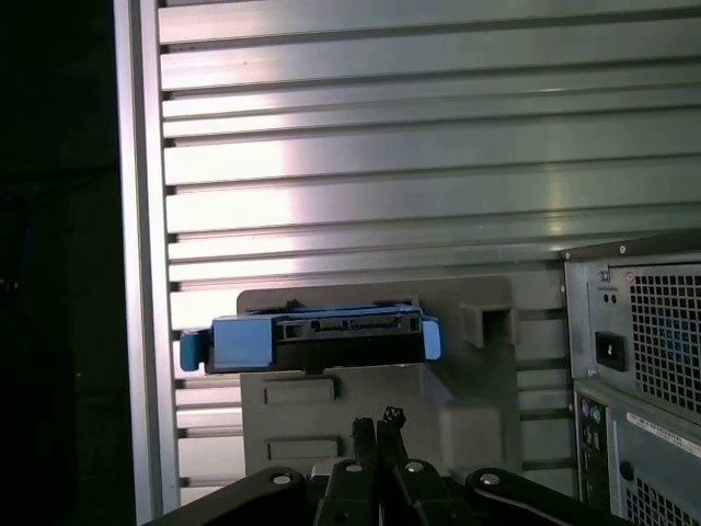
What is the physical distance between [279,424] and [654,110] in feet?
1.28

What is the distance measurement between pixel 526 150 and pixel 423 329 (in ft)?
0.76

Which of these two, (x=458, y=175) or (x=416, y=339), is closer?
(x=416, y=339)

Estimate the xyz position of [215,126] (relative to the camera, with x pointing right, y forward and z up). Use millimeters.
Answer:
(-110, 357, 118)

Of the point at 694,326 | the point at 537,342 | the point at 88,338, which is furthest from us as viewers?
the point at 88,338

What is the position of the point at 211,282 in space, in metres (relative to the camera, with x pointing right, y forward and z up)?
(-0.112, 0.355, -0.011)

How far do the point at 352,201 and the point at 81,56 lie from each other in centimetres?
124.1

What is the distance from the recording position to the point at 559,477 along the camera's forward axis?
0.34 metres

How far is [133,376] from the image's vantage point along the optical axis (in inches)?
13.84

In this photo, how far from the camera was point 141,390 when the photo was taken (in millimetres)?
351

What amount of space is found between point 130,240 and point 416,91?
0.866 ft

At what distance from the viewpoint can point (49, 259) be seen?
45.34 inches

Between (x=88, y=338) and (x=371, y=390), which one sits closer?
(x=371, y=390)

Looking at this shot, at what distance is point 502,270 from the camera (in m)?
0.35

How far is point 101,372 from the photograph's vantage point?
1132 mm

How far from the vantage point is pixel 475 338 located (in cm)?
30.4

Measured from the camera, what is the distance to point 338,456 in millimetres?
333

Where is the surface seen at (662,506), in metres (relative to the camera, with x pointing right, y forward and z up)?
(0.174, 0.239, -0.132)

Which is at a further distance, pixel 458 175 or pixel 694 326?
pixel 458 175

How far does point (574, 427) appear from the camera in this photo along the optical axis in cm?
34.1

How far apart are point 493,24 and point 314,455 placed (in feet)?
1.22

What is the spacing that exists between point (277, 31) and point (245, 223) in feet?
0.53

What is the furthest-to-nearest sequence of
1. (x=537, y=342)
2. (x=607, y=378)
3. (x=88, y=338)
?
(x=88, y=338), (x=537, y=342), (x=607, y=378)
